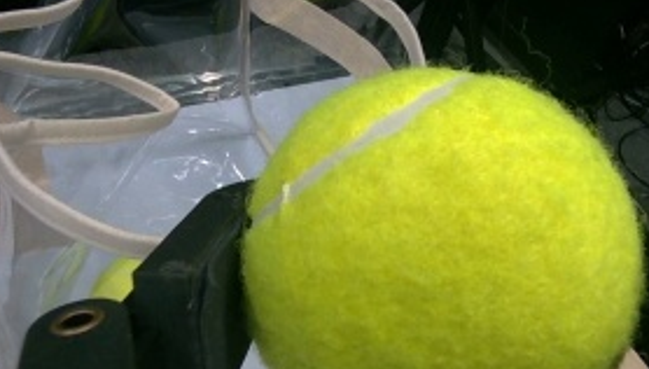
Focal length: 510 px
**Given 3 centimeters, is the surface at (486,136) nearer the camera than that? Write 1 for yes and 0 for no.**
0

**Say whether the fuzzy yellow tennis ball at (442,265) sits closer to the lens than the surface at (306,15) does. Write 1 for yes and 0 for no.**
1

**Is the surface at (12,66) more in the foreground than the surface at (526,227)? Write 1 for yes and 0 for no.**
0

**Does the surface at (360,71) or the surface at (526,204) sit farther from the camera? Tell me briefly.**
My answer is the surface at (360,71).

